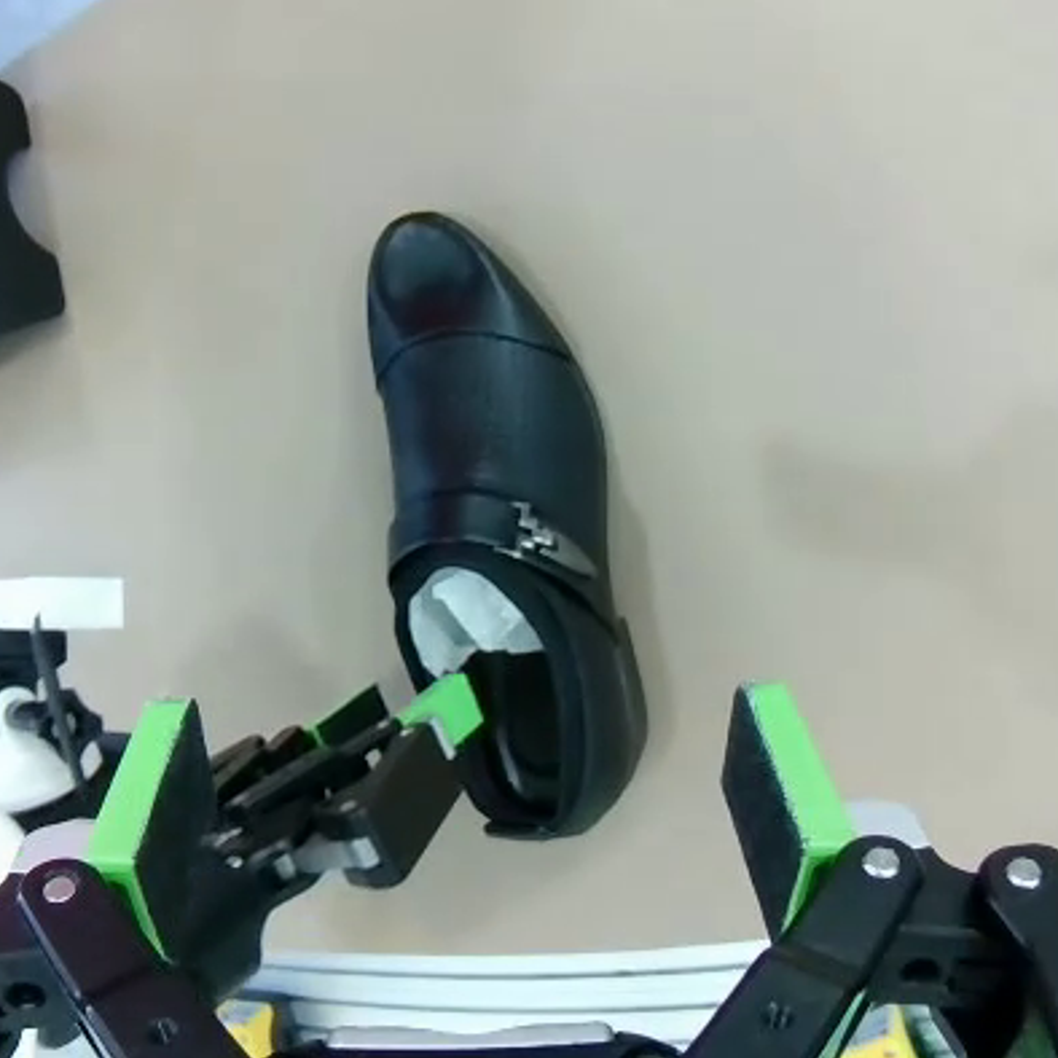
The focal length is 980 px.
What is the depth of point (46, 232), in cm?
57.5
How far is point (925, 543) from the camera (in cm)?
37.1
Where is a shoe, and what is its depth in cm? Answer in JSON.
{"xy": [498, 538], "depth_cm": 36.1}
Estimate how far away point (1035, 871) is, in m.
0.08
